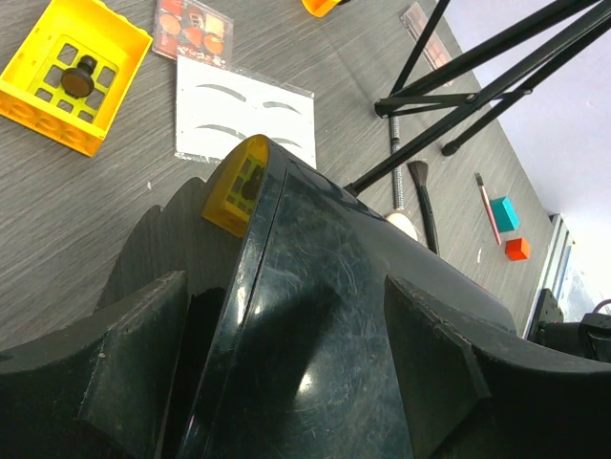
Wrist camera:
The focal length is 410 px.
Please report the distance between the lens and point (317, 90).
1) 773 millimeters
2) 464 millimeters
2
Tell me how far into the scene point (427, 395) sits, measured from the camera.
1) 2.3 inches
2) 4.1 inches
2
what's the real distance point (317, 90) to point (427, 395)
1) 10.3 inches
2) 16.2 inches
2
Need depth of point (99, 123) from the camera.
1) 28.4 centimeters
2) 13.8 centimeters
1
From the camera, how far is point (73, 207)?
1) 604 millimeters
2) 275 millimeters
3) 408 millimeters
2
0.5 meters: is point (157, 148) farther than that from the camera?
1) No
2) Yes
1
